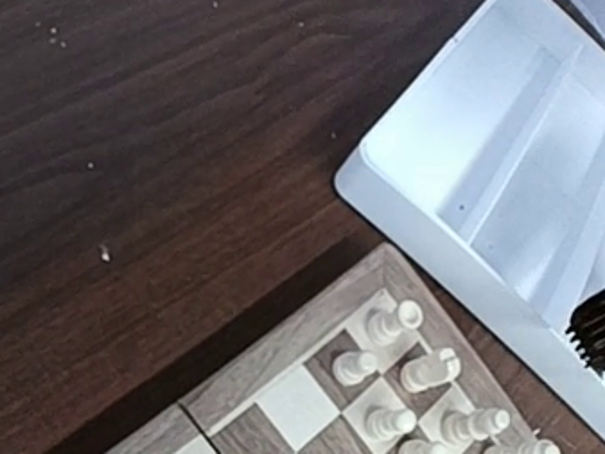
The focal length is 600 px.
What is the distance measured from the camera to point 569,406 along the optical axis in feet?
1.16

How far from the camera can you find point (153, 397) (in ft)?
0.91

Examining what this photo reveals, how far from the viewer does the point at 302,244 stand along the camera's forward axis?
1.107 ft

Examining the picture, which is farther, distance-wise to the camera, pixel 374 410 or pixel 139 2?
pixel 139 2

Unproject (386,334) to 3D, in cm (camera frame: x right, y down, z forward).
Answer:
(4.2, 5.2, 29.1)

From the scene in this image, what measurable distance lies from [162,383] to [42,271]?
83 millimetres

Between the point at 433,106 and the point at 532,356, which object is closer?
the point at 532,356

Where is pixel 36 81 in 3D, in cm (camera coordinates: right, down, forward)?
(-15.4, -8.7, 32.3)

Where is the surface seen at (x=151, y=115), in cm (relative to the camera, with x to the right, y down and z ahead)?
(-8.6, -6.5, 33.8)

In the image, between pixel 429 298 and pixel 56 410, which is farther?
pixel 429 298

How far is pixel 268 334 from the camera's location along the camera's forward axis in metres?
0.29

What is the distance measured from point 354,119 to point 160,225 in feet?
0.48

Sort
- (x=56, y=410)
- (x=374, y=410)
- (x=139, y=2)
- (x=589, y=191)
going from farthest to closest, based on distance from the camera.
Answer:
(x=589, y=191)
(x=139, y=2)
(x=374, y=410)
(x=56, y=410)

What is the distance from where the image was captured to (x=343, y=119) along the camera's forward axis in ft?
1.26

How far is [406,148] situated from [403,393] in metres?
0.16

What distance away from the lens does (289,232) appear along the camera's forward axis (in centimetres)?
33.8

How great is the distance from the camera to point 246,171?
344mm

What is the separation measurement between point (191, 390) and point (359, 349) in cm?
8.7

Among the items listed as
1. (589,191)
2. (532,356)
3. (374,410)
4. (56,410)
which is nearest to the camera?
(56,410)

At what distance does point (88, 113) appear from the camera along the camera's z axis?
326mm

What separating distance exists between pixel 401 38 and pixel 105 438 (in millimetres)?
340

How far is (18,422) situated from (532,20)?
482 mm

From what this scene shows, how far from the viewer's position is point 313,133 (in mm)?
370
